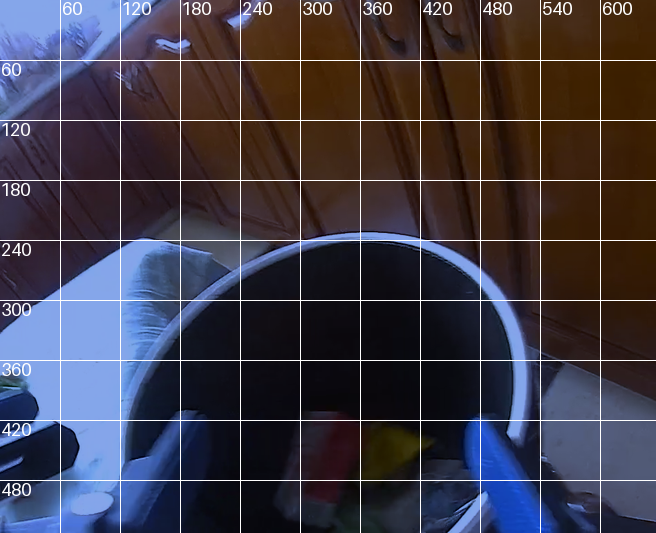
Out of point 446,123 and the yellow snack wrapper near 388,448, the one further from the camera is point 446,123.
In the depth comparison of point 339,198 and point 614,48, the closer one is point 614,48.
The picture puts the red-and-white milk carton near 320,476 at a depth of 27 cm.
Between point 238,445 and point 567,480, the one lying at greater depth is point 567,480.
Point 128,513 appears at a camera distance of 7 cm.
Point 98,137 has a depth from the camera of 136 cm.
